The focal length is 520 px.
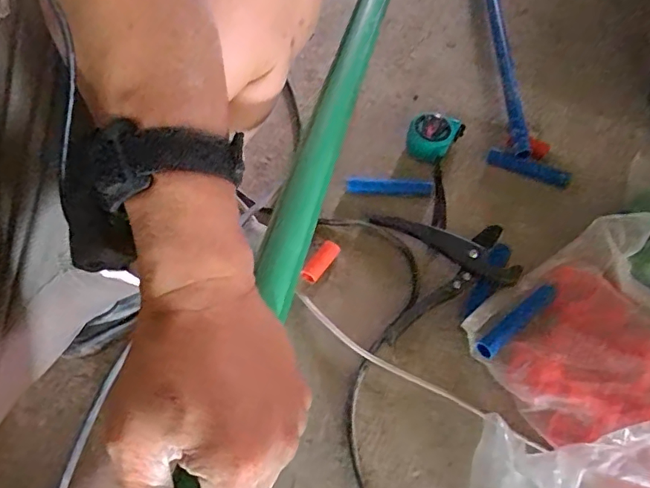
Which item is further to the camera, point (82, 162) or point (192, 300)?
point (82, 162)

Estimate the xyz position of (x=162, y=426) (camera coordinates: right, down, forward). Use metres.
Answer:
(-0.067, 0.075, 0.214)

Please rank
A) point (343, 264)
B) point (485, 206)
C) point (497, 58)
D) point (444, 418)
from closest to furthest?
point (444, 418)
point (343, 264)
point (485, 206)
point (497, 58)

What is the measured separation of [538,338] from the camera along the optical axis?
0.529 m

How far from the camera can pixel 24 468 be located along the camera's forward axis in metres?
0.524

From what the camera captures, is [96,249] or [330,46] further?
[330,46]

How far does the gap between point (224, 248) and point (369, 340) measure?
35.0 centimetres

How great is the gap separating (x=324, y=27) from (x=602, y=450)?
73.0cm

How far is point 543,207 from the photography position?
661 millimetres

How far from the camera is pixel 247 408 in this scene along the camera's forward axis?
22.2 centimetres

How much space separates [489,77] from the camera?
77.6 cm

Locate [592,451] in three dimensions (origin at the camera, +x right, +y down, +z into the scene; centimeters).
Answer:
(21.6, 16.7, 41.9)

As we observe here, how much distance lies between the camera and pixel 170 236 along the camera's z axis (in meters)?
0.233

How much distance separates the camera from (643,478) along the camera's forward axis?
40.6cm

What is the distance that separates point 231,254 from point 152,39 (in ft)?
0.362

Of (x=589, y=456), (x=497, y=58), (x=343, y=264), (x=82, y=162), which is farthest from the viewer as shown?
(x=497, y=58)

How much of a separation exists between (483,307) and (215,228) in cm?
37.5

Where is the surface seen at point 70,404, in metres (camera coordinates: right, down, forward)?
(-0.272, 0.171, 0.555)

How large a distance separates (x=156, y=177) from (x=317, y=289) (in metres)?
0.385

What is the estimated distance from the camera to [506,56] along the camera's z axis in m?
0.759

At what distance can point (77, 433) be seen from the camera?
53.9 cm

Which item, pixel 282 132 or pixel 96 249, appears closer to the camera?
pixel 96 249

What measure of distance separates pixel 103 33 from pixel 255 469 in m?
0.210
